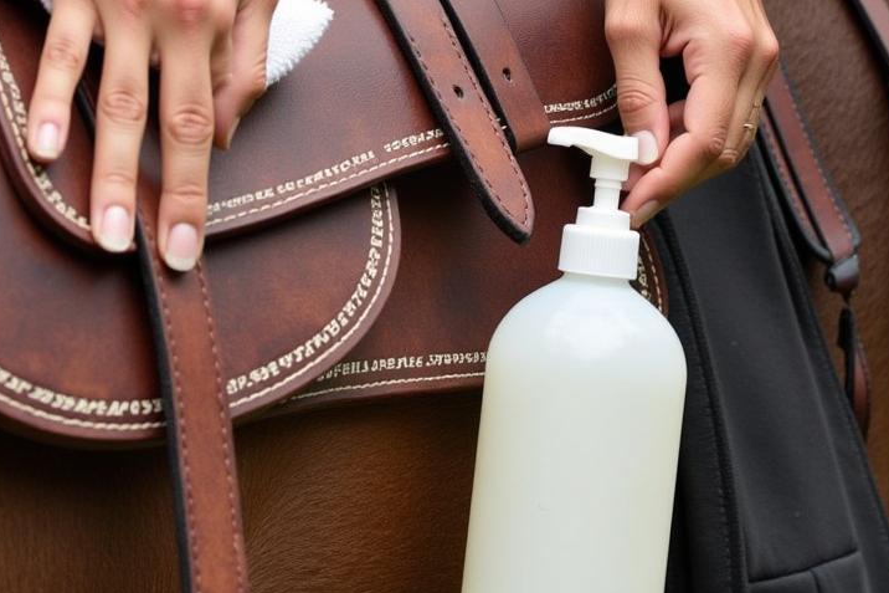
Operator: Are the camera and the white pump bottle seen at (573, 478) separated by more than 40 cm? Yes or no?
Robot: Yes
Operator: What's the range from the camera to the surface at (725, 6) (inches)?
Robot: Roughly 39.0 in from the viewpoint.
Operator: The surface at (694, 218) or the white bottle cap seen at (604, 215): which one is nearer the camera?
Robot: Looks like the white bottle cap seen at (604, 215).
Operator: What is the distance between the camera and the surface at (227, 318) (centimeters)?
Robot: Maybe 87.7 cm.
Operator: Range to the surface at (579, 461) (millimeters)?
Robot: Somewhere near 880 mm.
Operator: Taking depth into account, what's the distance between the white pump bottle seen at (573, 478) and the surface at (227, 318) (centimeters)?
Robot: roughly 14.2 cm
